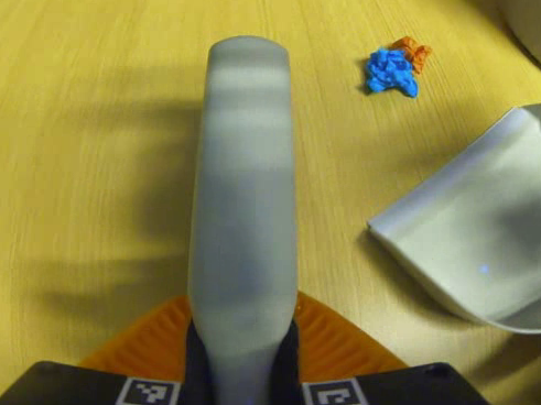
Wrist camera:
### How much more distant from the viewpoint is the counter near (62,172) than the surface at (282,278)?
Options: 186 mm | 88 mm
88 mm

### From this vantage point, how far off is the trash near (392,67)?
Options: 156 mm | 234 mm
234 mm

### Estimate depth: the broom near (244,172).
Options: 128 mm | 209 mm | 79 mm | 48 mm
128 mm

### Which object has the greater depth, the surface at (17,203) or the surface at (358,77)?
Options: the surface at (17,203) | the surface at (358,77)
the surface at (358,77)

### Compared to the surface at (454,338), how much farther from the lens is the surface at (519,172)?
Options: 36 mm | 17 mm
36 mm

